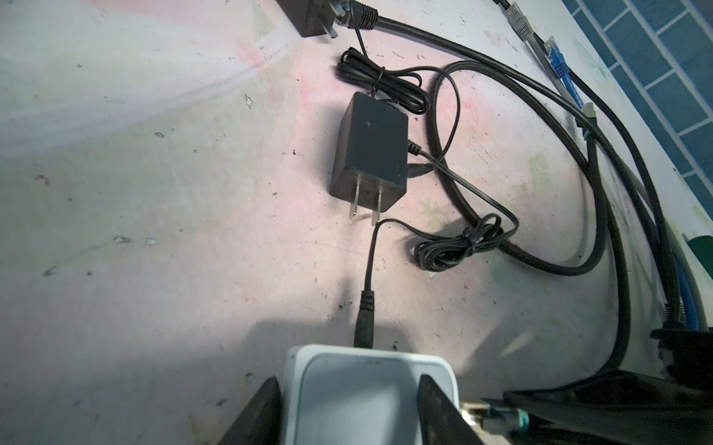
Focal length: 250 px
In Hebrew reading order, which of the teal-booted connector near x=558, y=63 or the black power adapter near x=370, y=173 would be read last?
the black power adapter
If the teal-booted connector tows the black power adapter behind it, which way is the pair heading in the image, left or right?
right
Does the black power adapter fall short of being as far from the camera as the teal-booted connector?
yes
